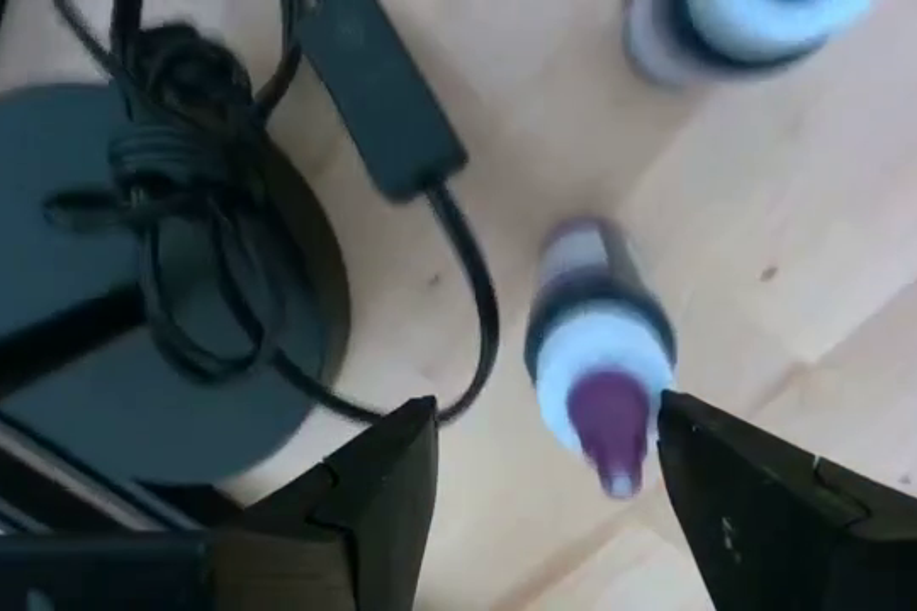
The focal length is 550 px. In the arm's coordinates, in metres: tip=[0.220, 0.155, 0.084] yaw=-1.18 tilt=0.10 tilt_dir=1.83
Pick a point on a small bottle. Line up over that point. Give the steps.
Small bottle: at (600, 331)
Where the gripper would land: (544, 407)
Gap right in the image ≈ 0.011 m
Gap up in the image ≈ 0.015 m
Image right, in the arm's axes = (cos(yaw), sin(yaw)) = (cos(-1.18), sin(-1.18)) = (0.381, -0.925)
Image up, in the arm's axes = (-sin(yaw), cos(yaw)) = (0.925, 0.381)
Move = gap right × image right + gap up × image up = 0.011 × (0.381, -0.925) + 0.015 × (0.925, 0.381) = (0.018, -0.004) m
New position = tip + move = (0.220, 0.155) + (0.018, -0.004) = (0.238, 0.151) m
Length of the move = √(0.018² + (-0.004)²) = 0.018 m
Lined up before moving (within 0.02 m)? 0.018 < 0.02, so yes
